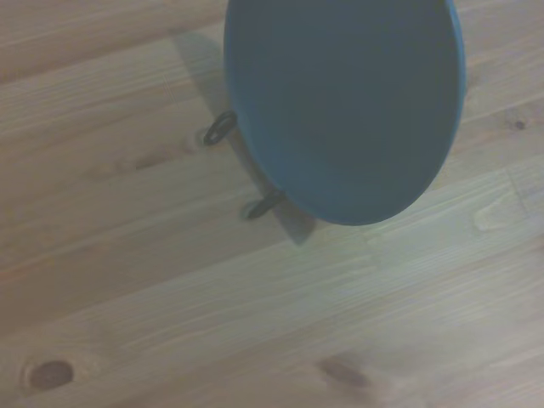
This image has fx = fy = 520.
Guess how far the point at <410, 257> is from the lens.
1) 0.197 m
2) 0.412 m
2

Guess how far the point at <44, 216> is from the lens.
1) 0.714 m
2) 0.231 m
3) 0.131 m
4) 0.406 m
4

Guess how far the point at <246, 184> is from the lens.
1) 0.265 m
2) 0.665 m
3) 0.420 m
3

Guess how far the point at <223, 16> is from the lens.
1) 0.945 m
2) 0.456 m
2

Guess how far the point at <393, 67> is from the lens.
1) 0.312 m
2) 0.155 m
1

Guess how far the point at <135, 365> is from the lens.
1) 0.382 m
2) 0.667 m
1

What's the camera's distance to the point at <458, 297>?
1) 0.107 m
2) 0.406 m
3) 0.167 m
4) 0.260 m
2

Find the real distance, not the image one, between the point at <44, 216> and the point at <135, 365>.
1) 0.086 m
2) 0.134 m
2

